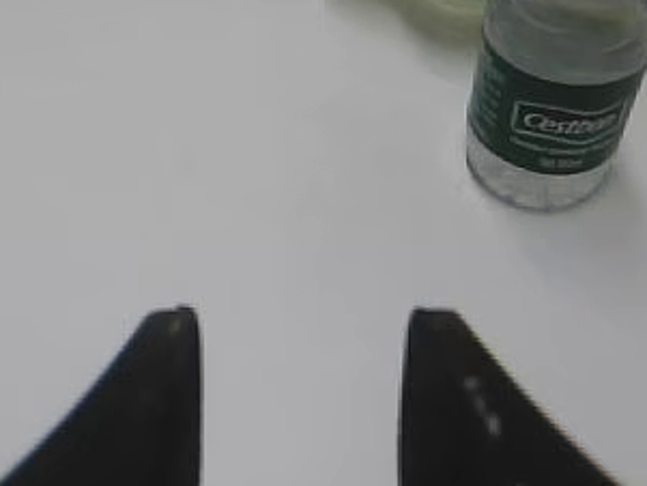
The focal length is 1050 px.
### Who is nearer to the camera, pixel (5, 59) or pixel (643, 345)?
pixel (643, 345)

### Estimate the distance between the camera and pixel (312, 261).
42.7 centimeters

### Which one's nearer, pixel (480, 246) or pixel (394, 33)?
pixel (480, 246)

### i need the depth for pixel (437, 37)
50.5 centimeters

### Estimate the distance between the camera and pixel (243, 444).
38.2 centimeters

### How far apart, point to point, are pixel (312, 261) and pixel (394, 33)?
14.0 centimeters

